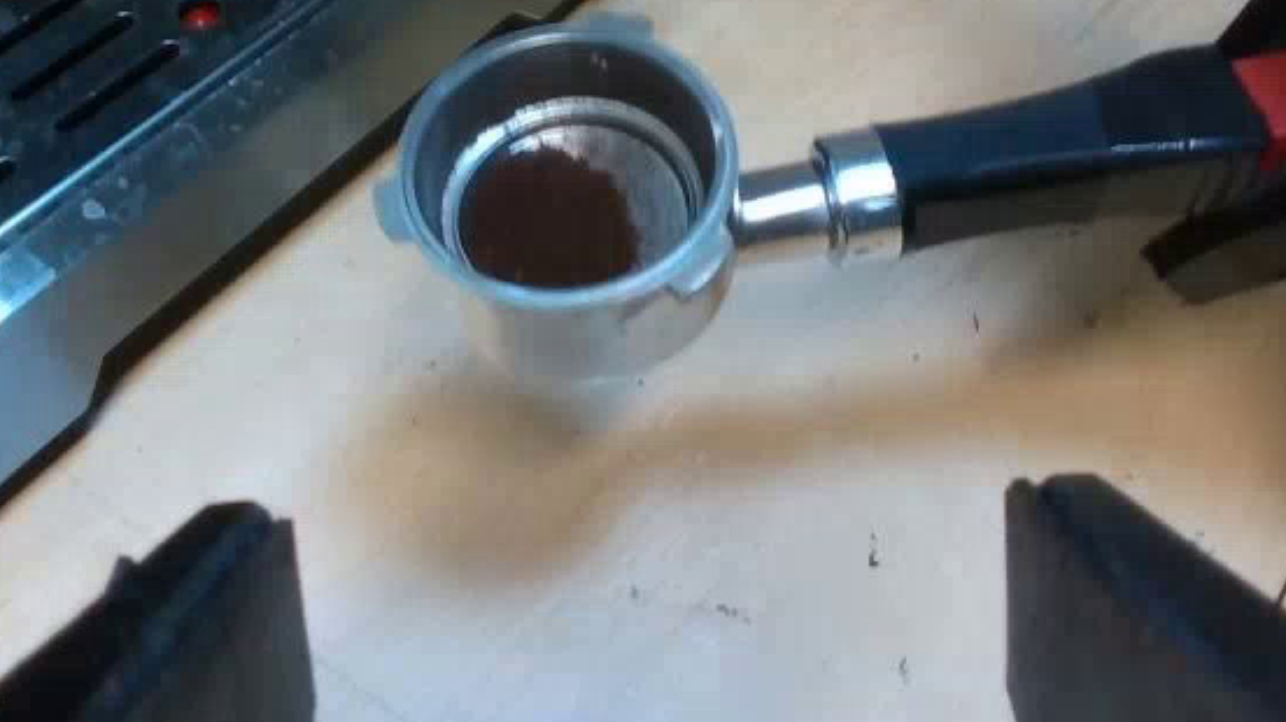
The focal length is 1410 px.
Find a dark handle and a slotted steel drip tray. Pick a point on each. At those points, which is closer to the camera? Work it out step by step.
Dark handle: at (1163, 133), depth ≈ 26.5 cm
Slotted steel drip tray: at (154, 5), depth ≈ 35.0 cm
Comparison: 26.5 < 35.0
Closer: dark handle
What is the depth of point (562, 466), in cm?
34.4
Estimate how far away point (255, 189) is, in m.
0.344
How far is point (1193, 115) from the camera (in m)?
0.268
